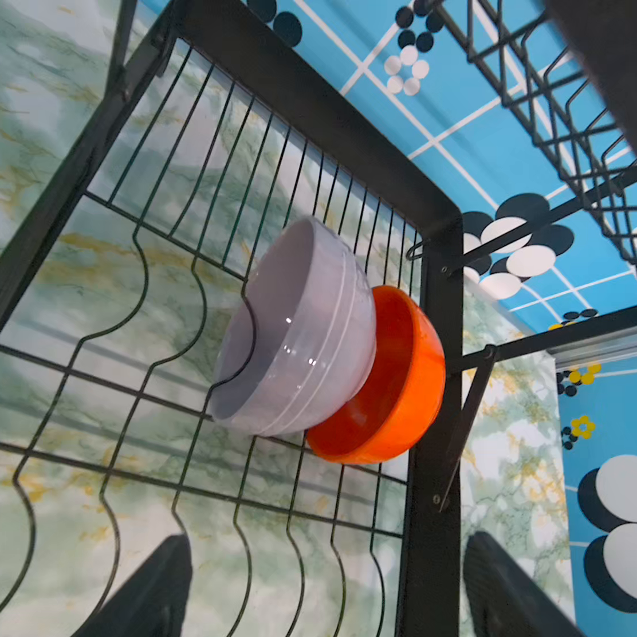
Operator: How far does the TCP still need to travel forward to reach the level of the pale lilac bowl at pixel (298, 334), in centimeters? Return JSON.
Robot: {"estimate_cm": 8.6}
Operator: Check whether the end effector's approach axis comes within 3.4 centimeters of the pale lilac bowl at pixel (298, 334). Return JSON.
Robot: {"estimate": true}
